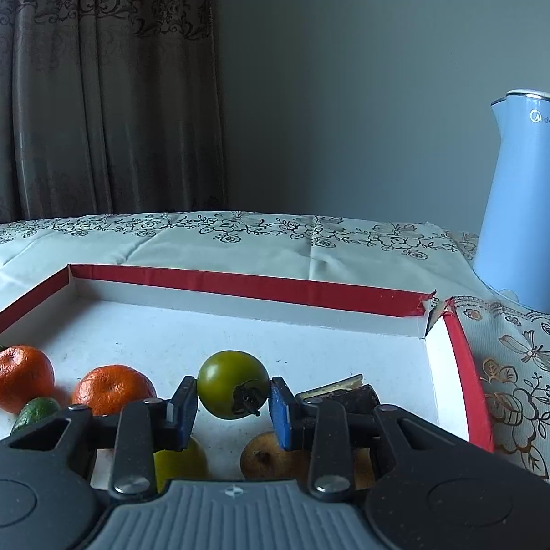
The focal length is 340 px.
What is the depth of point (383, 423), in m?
0.08
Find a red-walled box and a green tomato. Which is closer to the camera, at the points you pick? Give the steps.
Red-walled box: at (249, 287), depth ≈ 25.0 cm
Green tomato: at (233, 384), depth ≈ 12.9 cm
Comparison: 12.9 < 25.0
Closer: green tomato
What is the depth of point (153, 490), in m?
0.06
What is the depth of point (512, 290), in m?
0.27
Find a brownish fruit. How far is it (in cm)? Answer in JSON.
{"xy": [265, 458], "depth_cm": 12.8}
